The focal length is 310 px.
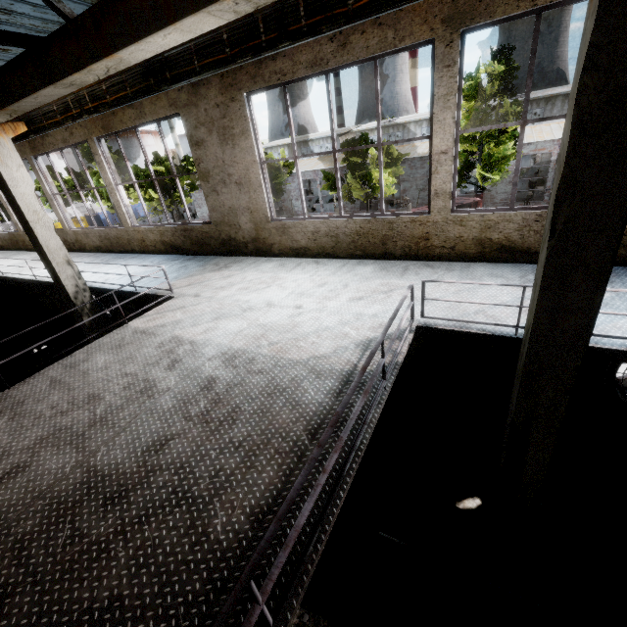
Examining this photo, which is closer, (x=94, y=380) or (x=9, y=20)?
(x=94, y=380)

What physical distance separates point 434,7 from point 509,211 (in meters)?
3.25

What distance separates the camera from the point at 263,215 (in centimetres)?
771

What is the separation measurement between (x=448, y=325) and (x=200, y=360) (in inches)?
135

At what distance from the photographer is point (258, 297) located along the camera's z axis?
19.8 feet

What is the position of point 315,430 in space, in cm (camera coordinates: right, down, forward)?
(2, 112, 300)

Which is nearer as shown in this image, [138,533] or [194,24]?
[138,533]

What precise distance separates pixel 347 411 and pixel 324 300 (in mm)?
2646

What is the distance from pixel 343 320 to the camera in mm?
4766

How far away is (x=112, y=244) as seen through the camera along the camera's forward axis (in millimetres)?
11391

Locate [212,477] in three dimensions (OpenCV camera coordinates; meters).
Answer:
(-0.88, 1.42, 2.72)

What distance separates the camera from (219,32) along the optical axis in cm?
605

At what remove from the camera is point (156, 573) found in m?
2.13

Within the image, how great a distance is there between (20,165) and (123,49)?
5.03m

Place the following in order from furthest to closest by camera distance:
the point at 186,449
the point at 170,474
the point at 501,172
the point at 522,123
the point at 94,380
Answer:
the point at 501,172 > the point at 522,123 > the point at 94,380 > the point at 186,449 > the point at 170,474

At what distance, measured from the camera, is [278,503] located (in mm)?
2434

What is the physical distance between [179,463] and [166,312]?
3834mm

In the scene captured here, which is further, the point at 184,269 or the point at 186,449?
the point at 184,269

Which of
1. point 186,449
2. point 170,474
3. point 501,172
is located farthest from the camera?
point 501,172

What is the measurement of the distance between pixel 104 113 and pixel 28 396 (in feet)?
26.5

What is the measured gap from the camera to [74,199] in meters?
57.6

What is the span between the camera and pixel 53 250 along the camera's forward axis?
24.5ft

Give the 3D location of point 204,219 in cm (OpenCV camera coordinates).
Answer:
(-1328, -1138, 3812)
